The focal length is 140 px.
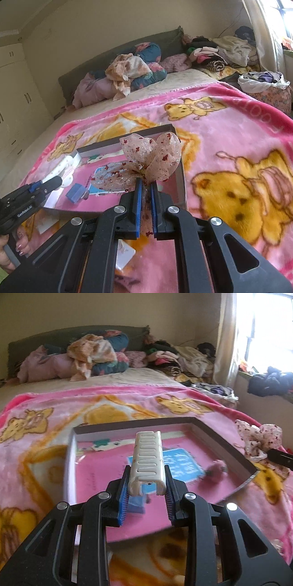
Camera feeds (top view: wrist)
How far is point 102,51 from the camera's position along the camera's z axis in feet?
5.809

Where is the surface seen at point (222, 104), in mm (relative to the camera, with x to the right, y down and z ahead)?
(257, -142, 401)

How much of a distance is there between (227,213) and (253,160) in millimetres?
124

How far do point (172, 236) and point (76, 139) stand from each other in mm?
612

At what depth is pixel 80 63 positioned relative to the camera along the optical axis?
6.140 ft

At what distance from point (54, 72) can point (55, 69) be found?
0.225 ft

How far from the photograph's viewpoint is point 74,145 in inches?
21.00

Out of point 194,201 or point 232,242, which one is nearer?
point 232,242

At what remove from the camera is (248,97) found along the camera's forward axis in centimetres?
38.8

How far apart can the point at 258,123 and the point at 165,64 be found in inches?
56.75

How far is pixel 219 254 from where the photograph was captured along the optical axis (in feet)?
0.131

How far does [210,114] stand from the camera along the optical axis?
1.236ft

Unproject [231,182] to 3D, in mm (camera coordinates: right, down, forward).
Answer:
(136, 56, 185)

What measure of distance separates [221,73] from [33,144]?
6.816 ft

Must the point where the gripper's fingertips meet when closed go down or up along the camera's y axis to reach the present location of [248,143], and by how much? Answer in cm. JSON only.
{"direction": "up", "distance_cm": 4.4}

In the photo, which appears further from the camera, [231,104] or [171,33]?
[171,33]

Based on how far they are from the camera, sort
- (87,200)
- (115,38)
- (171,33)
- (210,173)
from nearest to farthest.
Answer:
(210,173) < (87,200) < (171,33) < (115,38)

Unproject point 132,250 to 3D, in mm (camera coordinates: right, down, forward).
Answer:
(-19, 139, 148)

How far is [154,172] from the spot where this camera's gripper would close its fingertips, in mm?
20

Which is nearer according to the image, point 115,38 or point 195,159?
point 195,159

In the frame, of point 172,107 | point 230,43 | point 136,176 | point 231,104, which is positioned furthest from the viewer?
point 230,43

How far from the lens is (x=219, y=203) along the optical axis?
166 mm

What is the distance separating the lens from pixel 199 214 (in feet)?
0.546

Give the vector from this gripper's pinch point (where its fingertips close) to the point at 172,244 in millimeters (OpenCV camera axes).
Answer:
(34, 89, 16)

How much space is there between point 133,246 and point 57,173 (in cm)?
17.2

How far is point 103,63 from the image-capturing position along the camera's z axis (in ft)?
5.652

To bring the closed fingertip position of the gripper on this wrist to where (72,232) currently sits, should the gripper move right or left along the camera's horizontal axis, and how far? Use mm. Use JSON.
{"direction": "left", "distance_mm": 39}
